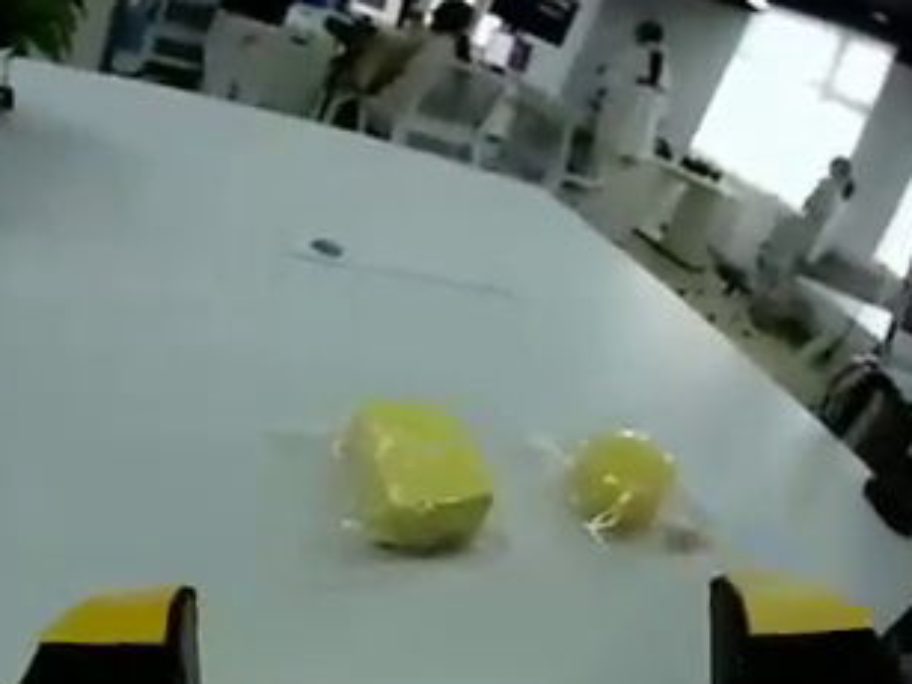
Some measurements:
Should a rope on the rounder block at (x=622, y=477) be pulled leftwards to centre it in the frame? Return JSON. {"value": "yes"}
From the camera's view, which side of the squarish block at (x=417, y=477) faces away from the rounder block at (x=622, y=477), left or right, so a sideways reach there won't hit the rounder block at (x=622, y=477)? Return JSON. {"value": "left"}
